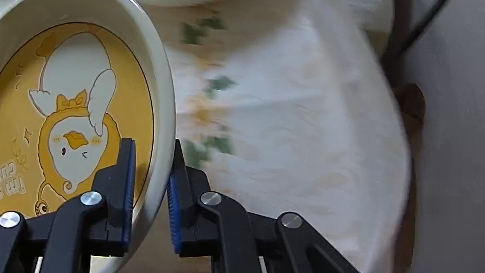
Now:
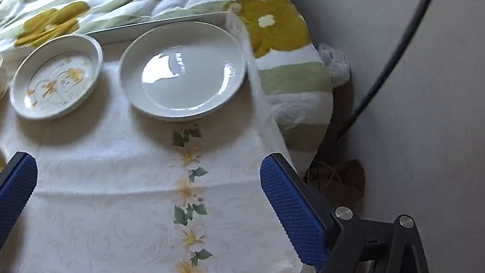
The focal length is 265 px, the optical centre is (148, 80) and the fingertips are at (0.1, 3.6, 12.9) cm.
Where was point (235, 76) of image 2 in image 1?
out of view
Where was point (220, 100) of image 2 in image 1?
out of view
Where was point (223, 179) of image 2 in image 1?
[262, 95]
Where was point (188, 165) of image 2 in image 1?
[206, 72]
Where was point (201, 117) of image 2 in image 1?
out of view
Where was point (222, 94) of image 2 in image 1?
out of view
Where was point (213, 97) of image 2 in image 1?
out of view
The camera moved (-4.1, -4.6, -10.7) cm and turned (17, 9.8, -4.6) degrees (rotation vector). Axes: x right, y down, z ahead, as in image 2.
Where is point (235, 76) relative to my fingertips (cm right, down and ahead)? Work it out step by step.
Same point in image 1: out of view, so can't triangulate
Depth by eye ≈ 34.7 cm
Right of the camera ≈ 11.9 cm
Down from the camera ≈ -0.5 cm
Offset = (right, down, depth) - fingertips = (11.9, -0.5, 34.7) - (0.1, 3.6, 12.9) = (11.8, -4.1, 21.8) cm
Between the fingers? no
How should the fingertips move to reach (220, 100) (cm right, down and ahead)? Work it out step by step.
Same point in image 1: out of view, so can't triangulate
Depth by eye ≈ 33.2 cm
Right of the camera ≈ 9.3 cm
Down from the camera ≈ 2.6 cm
Offset = (right, down, depth) - fingertips = (9.3, 2.6, 33.2) - (0.1, 3.6, 12.9) = (9.2, -1.0, 20.3) cm
Between the fingers? no
